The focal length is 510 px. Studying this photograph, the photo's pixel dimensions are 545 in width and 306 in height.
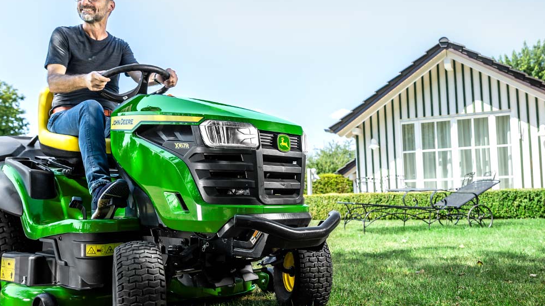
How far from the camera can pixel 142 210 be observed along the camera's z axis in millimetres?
2874

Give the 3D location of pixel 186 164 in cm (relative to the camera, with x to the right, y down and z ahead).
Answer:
(-44, 6, 260)

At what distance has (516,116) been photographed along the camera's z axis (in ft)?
43.9

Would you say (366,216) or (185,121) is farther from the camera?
(366,216)

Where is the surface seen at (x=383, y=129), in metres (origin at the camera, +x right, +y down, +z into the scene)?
(3.24, -0.69, 14.79)

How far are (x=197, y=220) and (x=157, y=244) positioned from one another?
443mm

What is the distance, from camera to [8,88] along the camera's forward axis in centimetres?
3940

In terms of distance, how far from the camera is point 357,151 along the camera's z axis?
15.2 metres

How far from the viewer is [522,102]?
13.3 m

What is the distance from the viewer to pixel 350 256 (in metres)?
5.78

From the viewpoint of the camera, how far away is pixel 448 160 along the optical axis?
14266mm

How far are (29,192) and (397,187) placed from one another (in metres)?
12.3

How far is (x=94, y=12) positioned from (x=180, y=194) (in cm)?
162

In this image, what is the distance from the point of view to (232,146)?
262 centimetres

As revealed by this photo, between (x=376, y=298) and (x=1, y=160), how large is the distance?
2982mm

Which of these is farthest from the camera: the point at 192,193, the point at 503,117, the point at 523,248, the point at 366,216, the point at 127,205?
the point at 503,117

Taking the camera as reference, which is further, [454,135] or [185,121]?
[454,135]

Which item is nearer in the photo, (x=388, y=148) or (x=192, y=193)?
(x=192, y=193)

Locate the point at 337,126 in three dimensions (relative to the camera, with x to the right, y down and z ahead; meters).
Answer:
(1.89, -0.76, 14.86)

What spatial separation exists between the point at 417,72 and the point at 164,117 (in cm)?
1248

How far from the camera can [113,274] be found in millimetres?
2673

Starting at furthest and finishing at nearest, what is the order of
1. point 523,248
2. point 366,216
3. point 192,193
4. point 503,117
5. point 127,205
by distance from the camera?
point 503,117, point 366,216, point 523,248, point 127,205, point 192,193

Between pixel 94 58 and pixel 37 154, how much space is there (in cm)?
92
